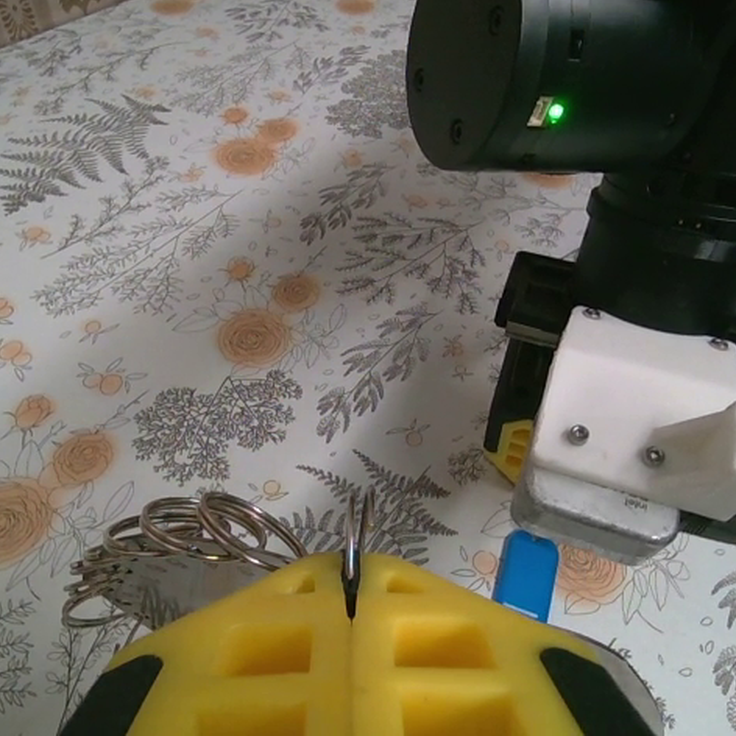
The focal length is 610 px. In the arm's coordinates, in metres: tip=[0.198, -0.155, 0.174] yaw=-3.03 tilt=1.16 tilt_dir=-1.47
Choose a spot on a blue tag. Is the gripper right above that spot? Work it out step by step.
Blue tag: at (529, 560)
Where the gripper would land: below the picture
Gap right in the picture ≈ 0.083 m
Gap up in the picture ≈ 0.068 m
Picture right, in the arm's axes = (cos(yaw), sin(yaw)) = (cos(-3.03), sin(-3.03)) = (-0.994, -0.111)
Picture up, in the arm's axes = (-sin(yaw), cos(yaw)) = (0.111, -0.994)
Move = gap right × picture right + gap up × picture up = 0.083 × (-0.994, -0.111) + 0.068 × (0.111, -0.994) = (-0.075, -0.077) m
Goal = tip + move = (0.198, -0.155) + (-0.075, -0.077) = (0.123, -0.232) m
Length of the move = √((-0.075)² + (-0.077)²) = 0.107 m
Lined up (within 0.02 m)? 0.107 ≥ 0.02, so no
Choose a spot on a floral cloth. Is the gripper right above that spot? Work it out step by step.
Floral cloth: at (155, 253)
Where the gripper would land: below the picture
Gap right in the picture ≈ -0.111 m
Gap up in the picture ≈ 0.258 m
Picture right, in the arm's axes = (cos(yaw), sin(yaw)) = (cos(-3.03), sin(-3.03)) = (-0.994, -0.111)
Picture up, in the arm's axes = (-sin(yaw), cos(yaw)) = (0.111, -0.994)
Move = gap right × picture right + gap up × picture up = -0.111 × (-0.994, -0.111) + 0.258 × (0.111, -0.994) = (0.139, -0.244) m
Goal = tip + move = (0.198, -0.155) + (0.139, -0.244) = (0.337, -0.399) m
Length of the move = √(0.139² + (-0.244)²) = 0.281 m
Lined up (within 0.02 m)? 0.281 ≥ 0.02, so no
